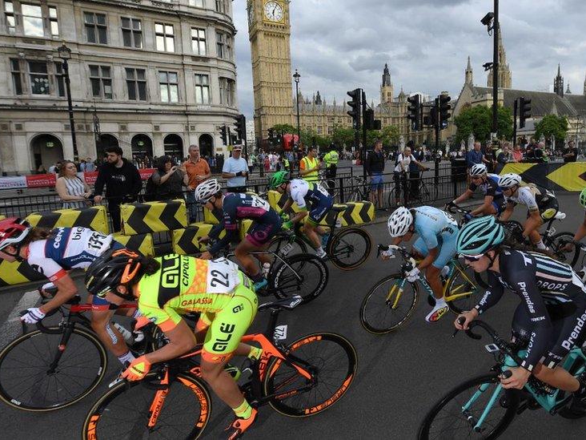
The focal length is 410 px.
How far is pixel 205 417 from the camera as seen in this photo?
9.93ft

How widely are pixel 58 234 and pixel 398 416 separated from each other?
336cm

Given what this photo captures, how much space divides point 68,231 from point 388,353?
338cm

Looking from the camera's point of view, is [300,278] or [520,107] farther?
[520,107]

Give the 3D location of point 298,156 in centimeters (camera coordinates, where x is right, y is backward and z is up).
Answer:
(45, -3173, 485)

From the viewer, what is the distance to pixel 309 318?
536 cm

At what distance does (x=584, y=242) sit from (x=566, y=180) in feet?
26.2

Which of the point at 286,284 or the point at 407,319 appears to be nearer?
the point at 407,319

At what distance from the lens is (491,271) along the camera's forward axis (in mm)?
2933

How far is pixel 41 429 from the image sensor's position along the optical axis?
3511 mm

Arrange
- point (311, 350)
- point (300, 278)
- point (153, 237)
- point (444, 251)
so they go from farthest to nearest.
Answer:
point (153, 237) → point (300, 278) → point (444, 251) → point (311, 350)

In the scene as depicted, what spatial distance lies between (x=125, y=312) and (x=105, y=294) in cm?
148

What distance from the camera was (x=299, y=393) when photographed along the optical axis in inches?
132

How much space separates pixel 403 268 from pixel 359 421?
6.25 feet

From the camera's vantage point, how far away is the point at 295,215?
6.96 meters

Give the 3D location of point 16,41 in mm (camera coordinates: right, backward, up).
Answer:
(-18729, -29467, 12144)

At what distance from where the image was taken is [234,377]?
3.22 meters

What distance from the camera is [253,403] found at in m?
3.14

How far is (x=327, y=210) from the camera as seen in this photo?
270 inches

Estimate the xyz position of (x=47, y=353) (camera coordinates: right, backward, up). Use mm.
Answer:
(-2233, -3942, -1224)

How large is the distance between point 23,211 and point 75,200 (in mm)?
5655

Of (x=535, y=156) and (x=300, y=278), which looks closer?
(x=300, y=278)

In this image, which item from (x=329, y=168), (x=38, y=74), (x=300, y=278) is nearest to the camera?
(x=300, y=278)
